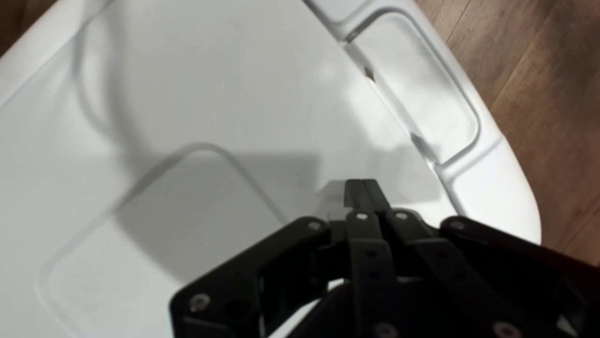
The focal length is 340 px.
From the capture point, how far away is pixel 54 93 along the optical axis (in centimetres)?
18.5

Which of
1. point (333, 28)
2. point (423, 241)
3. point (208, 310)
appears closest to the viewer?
point (208, 310)

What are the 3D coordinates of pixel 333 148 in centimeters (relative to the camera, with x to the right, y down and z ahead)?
(1.6, -1.1, 18.0)

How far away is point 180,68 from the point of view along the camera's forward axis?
6.95 inches

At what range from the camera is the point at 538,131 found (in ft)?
2.417

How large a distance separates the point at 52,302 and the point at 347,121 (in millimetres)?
216

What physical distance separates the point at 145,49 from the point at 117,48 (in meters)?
0.015

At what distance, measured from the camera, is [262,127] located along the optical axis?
0.589 feet

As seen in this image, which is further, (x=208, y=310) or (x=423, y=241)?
(x=423, y=241)

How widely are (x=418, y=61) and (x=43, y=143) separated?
0.209 metres

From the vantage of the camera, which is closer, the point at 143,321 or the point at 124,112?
the point at 124,112

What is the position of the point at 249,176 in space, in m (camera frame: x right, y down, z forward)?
(-0.028, 0.003, 0.186)

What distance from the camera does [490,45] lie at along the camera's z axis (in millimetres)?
706

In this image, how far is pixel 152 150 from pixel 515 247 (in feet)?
0.563

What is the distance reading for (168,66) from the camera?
17.7cm

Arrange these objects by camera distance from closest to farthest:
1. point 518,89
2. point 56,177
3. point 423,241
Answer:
point 423,241 < point 56,177 < point 518,89

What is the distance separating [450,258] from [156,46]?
0.543 ft

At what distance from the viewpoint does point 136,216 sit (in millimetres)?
197

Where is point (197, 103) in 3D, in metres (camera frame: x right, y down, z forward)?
(-0.055, -0.035, 0.179)

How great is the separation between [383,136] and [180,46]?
0.113 metres

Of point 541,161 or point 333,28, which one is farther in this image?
point 541,161

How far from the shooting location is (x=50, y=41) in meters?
0.185

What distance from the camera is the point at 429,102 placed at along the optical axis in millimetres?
180
